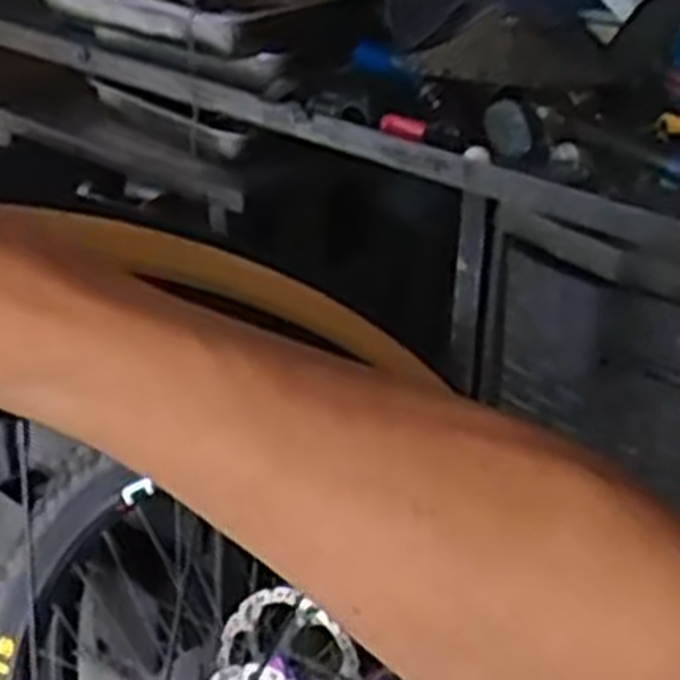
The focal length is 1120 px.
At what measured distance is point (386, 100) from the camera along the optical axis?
105.7 centimetres

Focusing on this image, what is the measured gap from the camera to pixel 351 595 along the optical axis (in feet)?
0.97

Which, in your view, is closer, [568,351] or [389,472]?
[389,472]

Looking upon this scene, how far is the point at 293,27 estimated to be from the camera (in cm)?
107.9

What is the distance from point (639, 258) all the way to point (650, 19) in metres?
0.37

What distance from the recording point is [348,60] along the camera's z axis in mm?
1066

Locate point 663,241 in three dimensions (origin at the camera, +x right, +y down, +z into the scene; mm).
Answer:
(241, -74, 819)

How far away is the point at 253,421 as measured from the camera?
0.922 feet

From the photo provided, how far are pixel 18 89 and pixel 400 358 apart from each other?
98.6 centimetres

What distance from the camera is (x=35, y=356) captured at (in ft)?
0.89

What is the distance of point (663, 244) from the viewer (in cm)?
82.0

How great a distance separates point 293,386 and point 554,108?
0.72m

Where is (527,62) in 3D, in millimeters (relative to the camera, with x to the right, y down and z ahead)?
(165, -243, 979)

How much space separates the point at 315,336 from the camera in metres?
0.42

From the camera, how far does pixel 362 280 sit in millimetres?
1413

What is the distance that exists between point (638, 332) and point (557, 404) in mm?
97

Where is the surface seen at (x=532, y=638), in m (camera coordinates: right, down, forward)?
(0.052, 0.081, 0.295)

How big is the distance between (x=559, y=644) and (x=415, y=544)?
0.163 feet

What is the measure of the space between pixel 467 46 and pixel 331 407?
2.373ft

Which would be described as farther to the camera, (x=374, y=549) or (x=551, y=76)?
(x=551, y=76)
